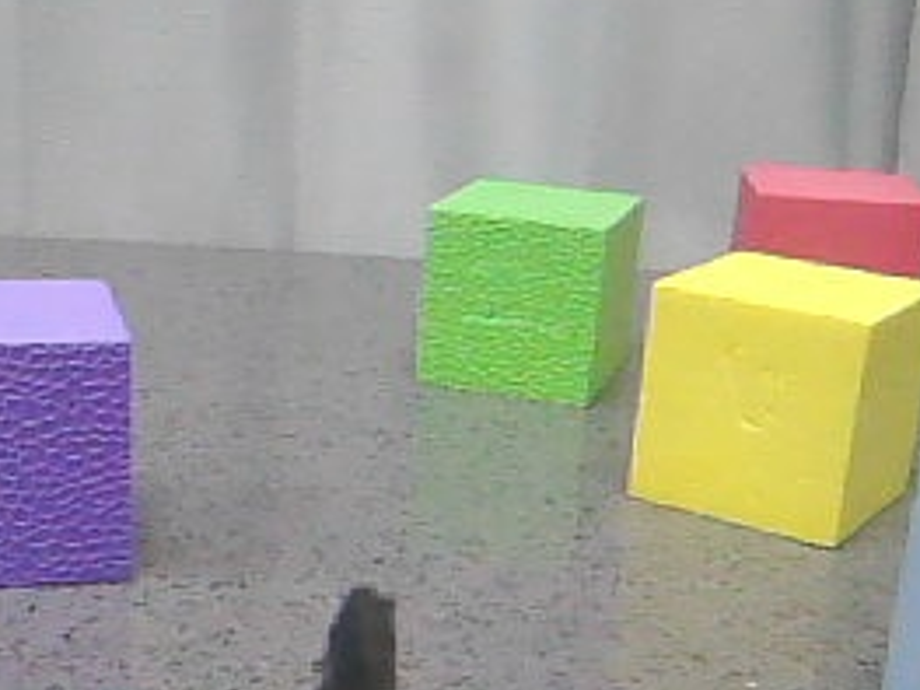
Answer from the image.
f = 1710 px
- If the green cube at pixel (526, 274) were pulled directly toward the yellow cube at pixel (785, 366), would it move to the right or left in the image? Format: JSON
- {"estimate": "right"}
- If this photo were mirrored left to right, would the yellow cube at pixel (785, 366) end up on the left half? Format: JSON
- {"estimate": "yes"}
- Trimming the image upward from its lower edge, which of the yellow cube at pixel (785, 366) or the pink cube at pixel (869, 222) is the last to be trimmed off? Format: JSON
- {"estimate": "the pink cube"}
- Which arrow key, left or right, moves a cursor on this image from the green cube at pixel (526, 274) toward the pink cube at pixel (869, 222)? Format: JSON
- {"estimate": "right"}
